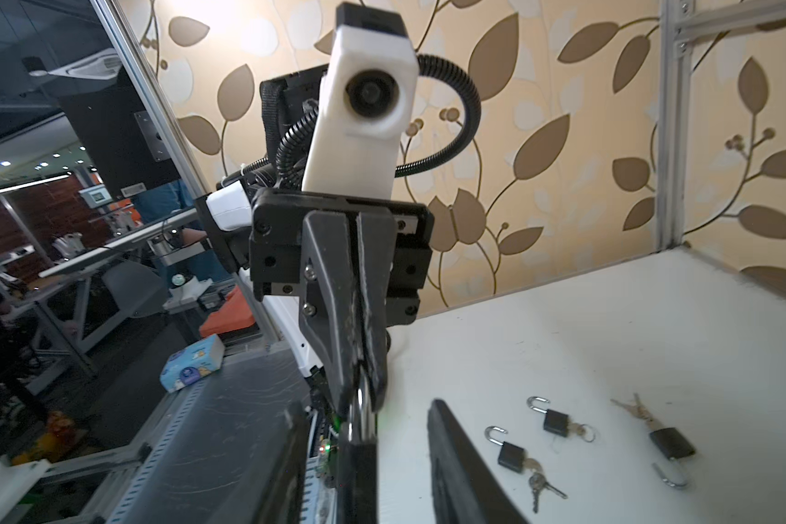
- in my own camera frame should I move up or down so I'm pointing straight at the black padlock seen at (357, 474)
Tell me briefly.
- Down, in the camera frame.
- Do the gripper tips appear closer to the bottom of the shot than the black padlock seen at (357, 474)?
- No.
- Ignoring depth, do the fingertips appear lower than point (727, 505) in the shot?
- No.
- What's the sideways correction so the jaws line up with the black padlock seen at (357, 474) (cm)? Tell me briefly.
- From here, 0.2 centimeters to the left.
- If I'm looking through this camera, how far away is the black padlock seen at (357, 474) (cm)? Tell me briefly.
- Roughly 9.4 centimeters from the viewpoint.
